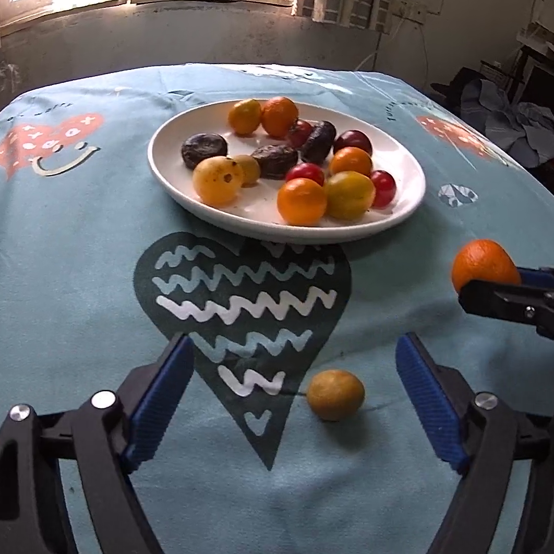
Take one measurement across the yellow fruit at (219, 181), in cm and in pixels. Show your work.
Actual span: about 3.7 cm
Edges: (192, 181), (242, 181)
Span in the image = 242 - 192 = 50 px
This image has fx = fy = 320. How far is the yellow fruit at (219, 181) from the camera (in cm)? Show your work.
Distance = focal length * actual span / span in the image = 320 * 3.7 / 50 = 23.7 cm
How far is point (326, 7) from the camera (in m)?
0.724
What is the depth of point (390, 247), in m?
0.247
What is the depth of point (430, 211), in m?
0.287
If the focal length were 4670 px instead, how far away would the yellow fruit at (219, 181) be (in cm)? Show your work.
Distance = focal length * actual span / span in the image = 4670 * 3.7 / 50 = 345.6 cm
